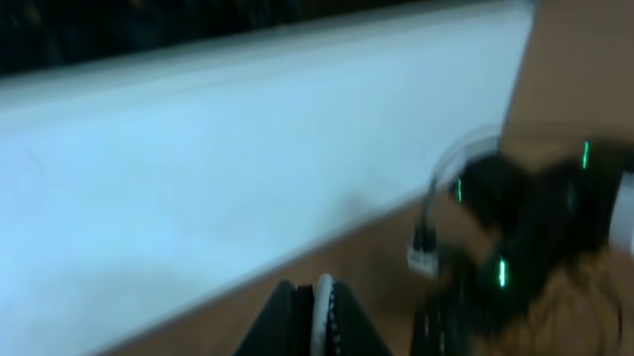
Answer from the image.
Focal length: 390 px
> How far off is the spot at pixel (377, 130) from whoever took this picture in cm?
Roughly 67.2 centimeters from the viewpoint.
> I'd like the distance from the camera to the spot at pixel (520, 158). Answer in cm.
About 91.9 centimeters from the camera.
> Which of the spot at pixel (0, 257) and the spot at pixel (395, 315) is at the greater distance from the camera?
The more distant is the spot at pixel (395, 315).
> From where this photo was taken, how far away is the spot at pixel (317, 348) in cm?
Roughly 7.6 centimeters.
